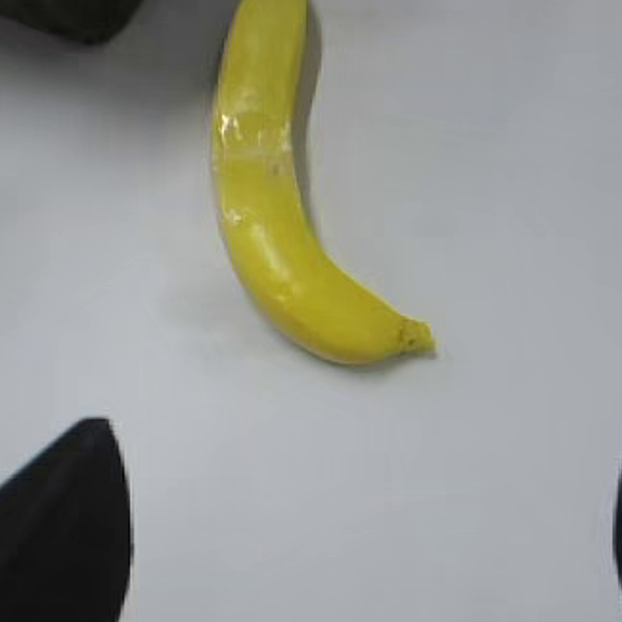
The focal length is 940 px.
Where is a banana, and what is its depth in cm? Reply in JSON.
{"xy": [314, 301], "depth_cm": 35.2}
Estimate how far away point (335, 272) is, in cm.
35.9
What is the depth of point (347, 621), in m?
0.344
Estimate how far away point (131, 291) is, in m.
0.378
